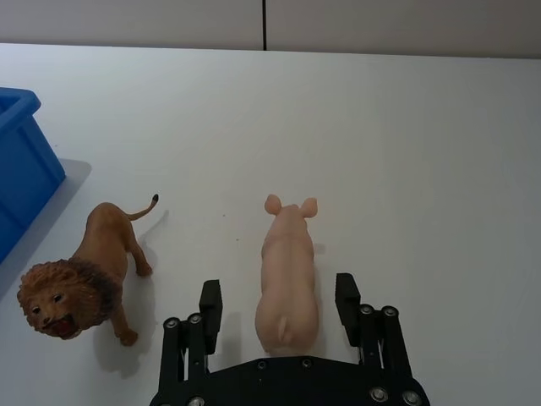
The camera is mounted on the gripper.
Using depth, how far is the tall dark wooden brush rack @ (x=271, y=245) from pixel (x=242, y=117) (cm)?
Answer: not found
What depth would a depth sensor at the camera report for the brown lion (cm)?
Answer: 15
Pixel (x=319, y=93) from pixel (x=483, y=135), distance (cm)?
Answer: 17
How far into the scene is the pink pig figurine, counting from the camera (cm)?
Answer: 17
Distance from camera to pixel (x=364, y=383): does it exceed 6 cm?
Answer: yes
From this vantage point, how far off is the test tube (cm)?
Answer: not found
